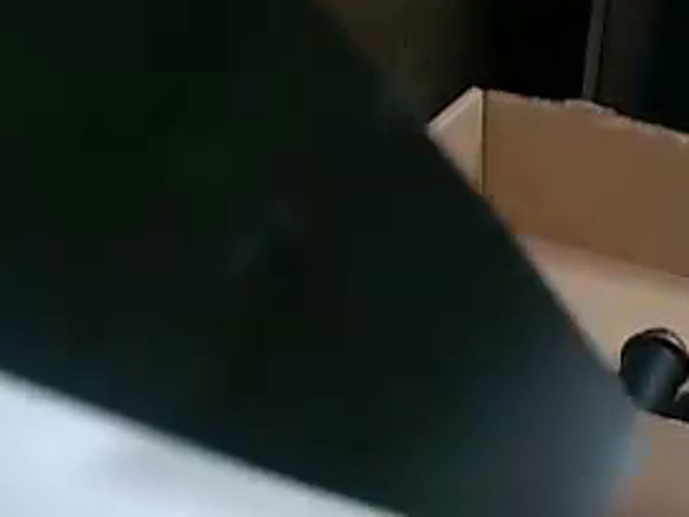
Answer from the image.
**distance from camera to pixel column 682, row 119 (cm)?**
about 98.8 centimetres

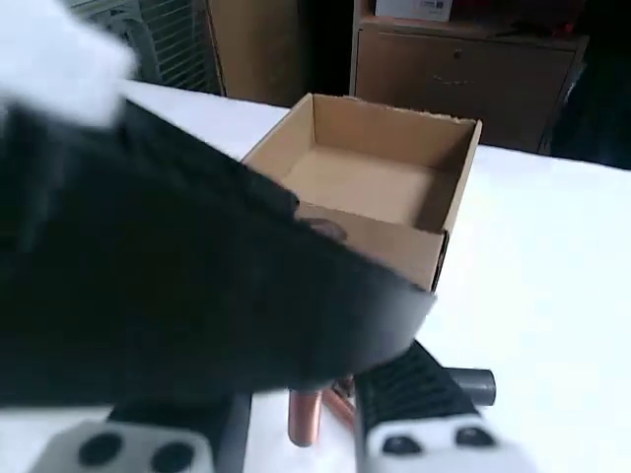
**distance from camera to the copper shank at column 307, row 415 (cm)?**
about 14.3 centimetres

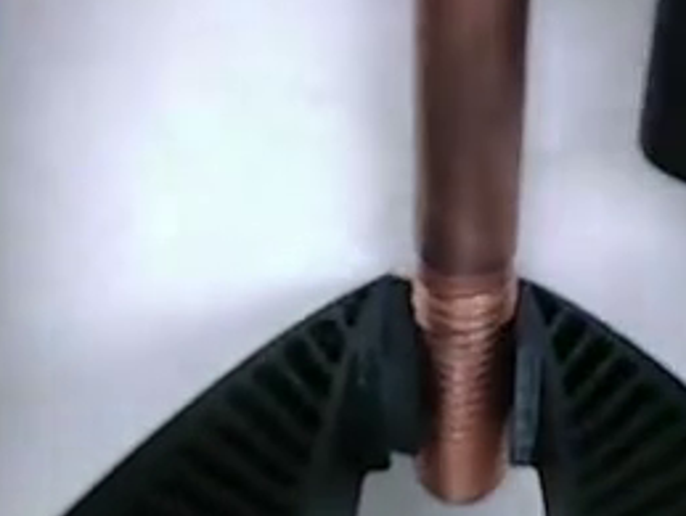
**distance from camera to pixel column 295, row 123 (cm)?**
about 11.5 centimetres

